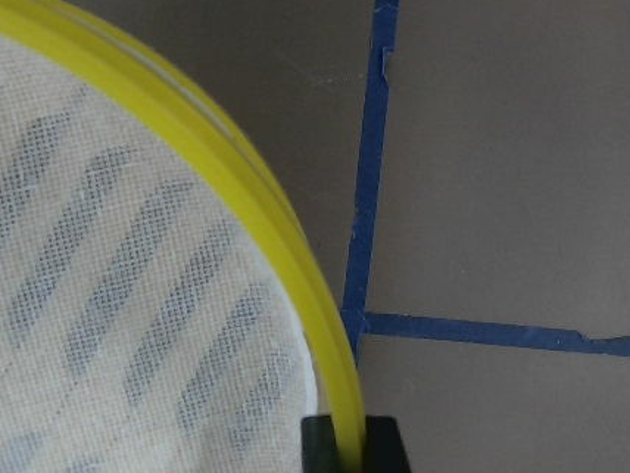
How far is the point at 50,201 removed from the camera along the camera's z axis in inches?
6.25

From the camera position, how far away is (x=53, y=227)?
6.33 inches

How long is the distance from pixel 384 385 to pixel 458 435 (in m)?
0.042

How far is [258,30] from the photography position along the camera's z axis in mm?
283

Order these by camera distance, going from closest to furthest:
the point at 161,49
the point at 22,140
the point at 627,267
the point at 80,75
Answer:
1. the point at 80,75
2. the point at 22,140
3. the point at 161,49
4. the point at 627,267

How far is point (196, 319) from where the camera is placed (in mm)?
168

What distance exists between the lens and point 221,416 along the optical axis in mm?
175

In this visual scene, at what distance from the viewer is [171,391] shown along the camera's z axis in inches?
6.81

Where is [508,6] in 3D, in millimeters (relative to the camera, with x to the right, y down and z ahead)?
(81, -96, 285)

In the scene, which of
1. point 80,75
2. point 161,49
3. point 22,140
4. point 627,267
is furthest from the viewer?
point 627,267

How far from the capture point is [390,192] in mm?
298

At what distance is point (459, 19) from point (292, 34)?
7.0 centimetres

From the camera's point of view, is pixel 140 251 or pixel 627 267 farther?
pixel 627 267

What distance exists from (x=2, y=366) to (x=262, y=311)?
0.215 feet

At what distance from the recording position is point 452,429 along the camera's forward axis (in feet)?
1.053

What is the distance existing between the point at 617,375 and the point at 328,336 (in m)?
0.229

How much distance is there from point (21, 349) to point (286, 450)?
70 mm

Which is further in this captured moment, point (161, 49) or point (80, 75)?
point (161, 49)

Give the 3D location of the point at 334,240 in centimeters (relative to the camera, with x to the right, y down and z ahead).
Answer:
(0.9, 0.2, 30.2)

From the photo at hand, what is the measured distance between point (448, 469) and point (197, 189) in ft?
0.733

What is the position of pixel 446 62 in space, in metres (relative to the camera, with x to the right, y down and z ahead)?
(0.056, -0.073, 0.289)

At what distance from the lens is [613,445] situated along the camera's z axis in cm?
32.5

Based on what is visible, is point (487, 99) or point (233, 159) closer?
point (233, 159)
